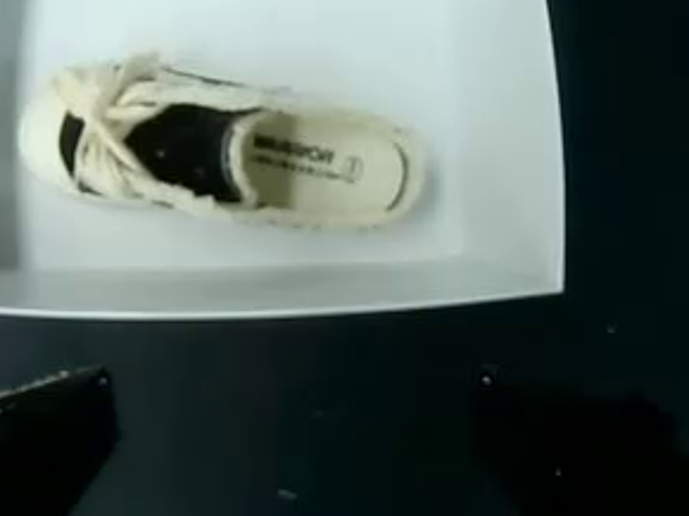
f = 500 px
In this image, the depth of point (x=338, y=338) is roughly 35.3 cm.
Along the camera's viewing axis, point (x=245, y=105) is 25.5 cm out.
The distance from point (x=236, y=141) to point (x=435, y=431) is 26.4 cm.
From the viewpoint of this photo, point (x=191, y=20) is 31.2 cm away.
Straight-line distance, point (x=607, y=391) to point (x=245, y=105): 37.2 cm.
